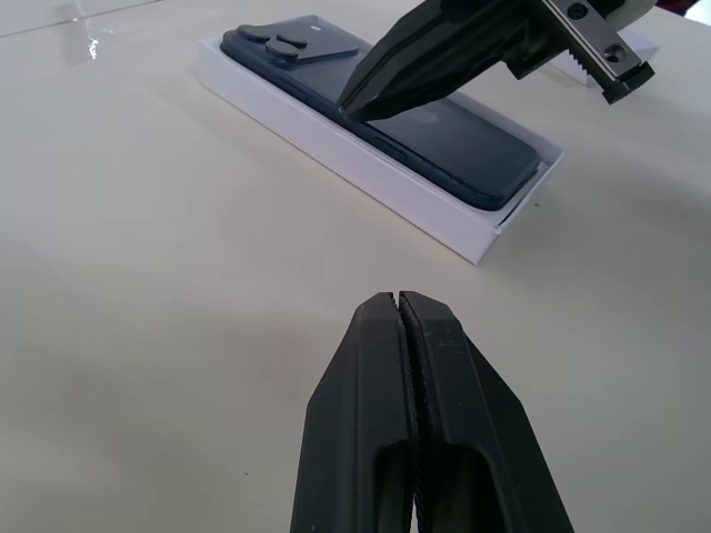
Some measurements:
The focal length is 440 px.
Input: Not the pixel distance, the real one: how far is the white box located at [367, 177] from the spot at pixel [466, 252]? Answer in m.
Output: 0.055 meters
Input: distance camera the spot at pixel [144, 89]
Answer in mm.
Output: 228 millimeters
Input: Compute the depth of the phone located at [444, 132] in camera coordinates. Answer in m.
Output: 0.198 meters
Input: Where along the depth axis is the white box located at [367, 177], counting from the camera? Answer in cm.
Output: 19.7 centimeters
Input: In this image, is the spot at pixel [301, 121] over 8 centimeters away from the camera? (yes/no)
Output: yes
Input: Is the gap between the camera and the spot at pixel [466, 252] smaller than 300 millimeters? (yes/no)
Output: yes
